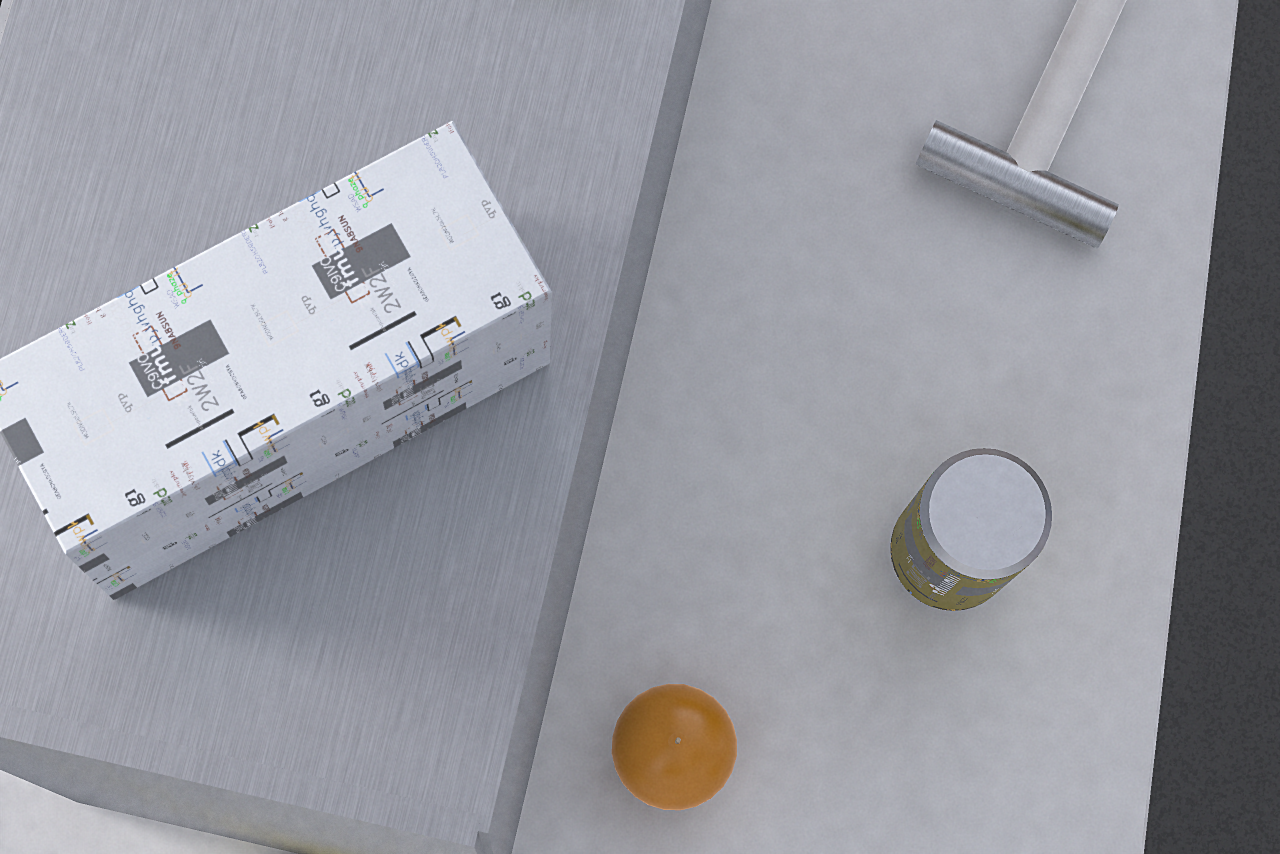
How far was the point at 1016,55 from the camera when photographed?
5.025 ft

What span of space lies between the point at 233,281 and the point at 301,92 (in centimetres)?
14.0

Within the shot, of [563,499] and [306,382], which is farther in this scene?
[563,499]

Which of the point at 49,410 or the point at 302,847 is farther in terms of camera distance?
the point at 302,847

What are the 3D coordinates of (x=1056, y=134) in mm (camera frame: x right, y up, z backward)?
(228, 160, -1499)

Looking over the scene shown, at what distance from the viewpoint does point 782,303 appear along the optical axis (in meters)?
1.497

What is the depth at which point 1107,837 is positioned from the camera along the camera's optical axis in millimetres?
1445

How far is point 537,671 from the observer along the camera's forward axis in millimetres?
1089

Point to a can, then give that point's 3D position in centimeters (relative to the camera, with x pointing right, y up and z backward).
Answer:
(971, 529), at (16.4, -5.1, -135.1)

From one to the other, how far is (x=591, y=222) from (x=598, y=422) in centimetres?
19.5

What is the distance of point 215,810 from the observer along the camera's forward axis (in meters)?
1.118

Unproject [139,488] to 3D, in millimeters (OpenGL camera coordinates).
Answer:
(-154, -19, -841)

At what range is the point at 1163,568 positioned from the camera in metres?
1.476

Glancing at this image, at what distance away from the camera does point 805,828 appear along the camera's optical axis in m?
1.440

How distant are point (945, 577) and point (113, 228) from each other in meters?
0.555

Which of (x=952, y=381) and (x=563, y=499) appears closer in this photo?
(x=563, y=499)

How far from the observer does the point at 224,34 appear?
38.49 inches

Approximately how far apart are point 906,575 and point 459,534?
538 millimetres
